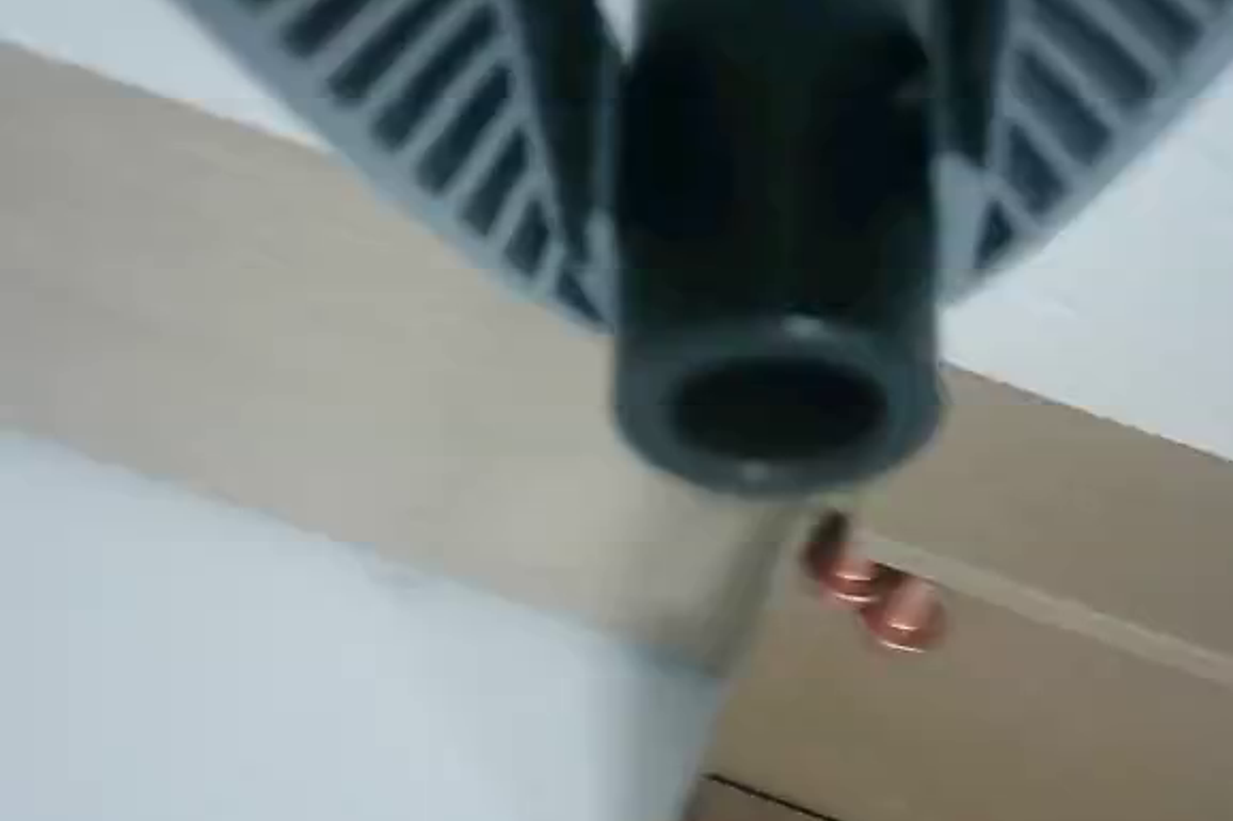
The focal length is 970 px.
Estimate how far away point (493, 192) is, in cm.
10.0
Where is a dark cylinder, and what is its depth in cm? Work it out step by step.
Position in the image: (775, 133)
Endpoints: (619, 229), (933, 229)
Apparent size = 933 − 619 = 314 px
Actual size ≈ 3.5 cm
Distance from the camera = focal length × actual size / apparent size = 970 × 3.5 / 314 = 10.8 cm
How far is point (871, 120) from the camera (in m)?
0.104
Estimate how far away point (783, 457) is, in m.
0.118
